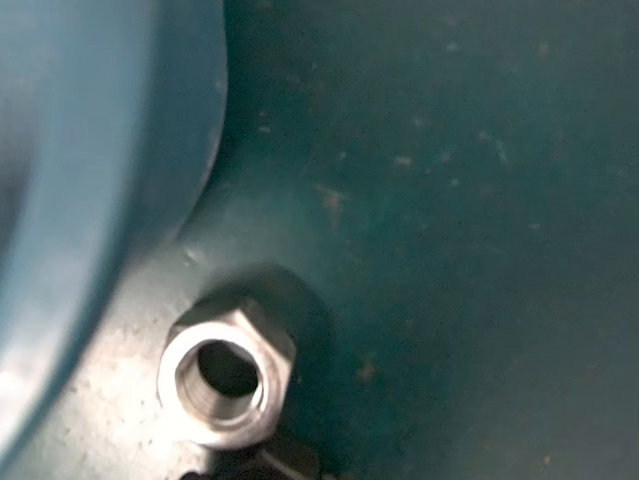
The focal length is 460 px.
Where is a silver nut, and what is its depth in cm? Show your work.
Pixel: (225, 422)
Edge pixels: (162, 355), (286, 388)
Size in the image = √((286 - 162)² + (388 - 355)²) = 128 px
Real size ≈ 2.3 cm
Distance = focal length · real size / size in the image = 460 · 2.3 / 128 = 8.3 cm
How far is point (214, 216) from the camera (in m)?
0.096
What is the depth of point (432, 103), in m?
0.087
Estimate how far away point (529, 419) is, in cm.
9.1
